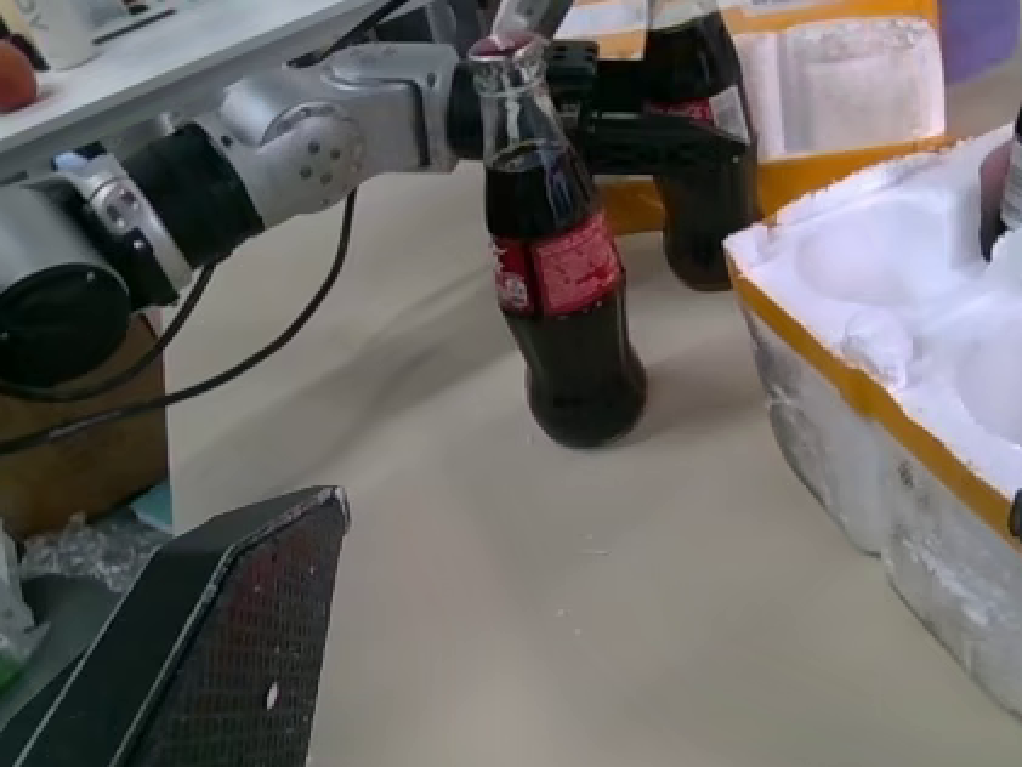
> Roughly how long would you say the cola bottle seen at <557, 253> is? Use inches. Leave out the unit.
6.7
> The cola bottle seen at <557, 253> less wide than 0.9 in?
no
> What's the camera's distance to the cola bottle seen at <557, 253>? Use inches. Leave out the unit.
14.6
